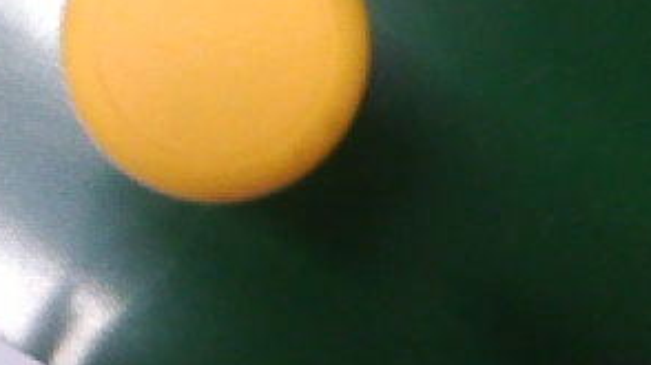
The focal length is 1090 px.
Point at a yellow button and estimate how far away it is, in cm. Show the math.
Position in the image: (215, 36)
Edge pixels: (63, 43), (368, 43)
Size in pixels = 368 - 63 = 305 px
Actual size ≈ 2.1 cm
Distance from the camera = focal length × actual size / size in pixels = 1090 × 2.1 / 305 = 7.5 cm
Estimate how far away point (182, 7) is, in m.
0.072
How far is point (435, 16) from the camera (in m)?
0.205
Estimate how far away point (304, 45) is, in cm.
7.3
